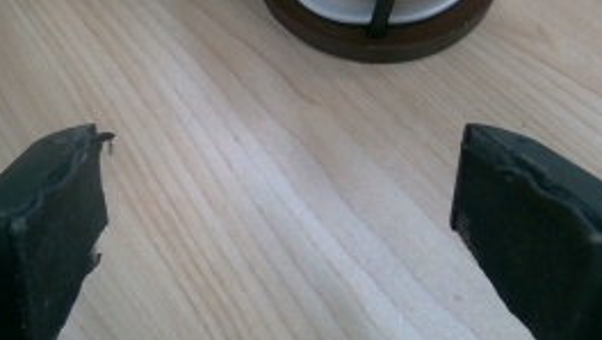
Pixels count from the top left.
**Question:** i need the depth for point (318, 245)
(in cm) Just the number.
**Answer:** 18.1

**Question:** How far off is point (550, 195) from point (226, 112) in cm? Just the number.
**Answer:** 14.3

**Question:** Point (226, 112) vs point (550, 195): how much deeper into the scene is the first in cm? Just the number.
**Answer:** 12.4

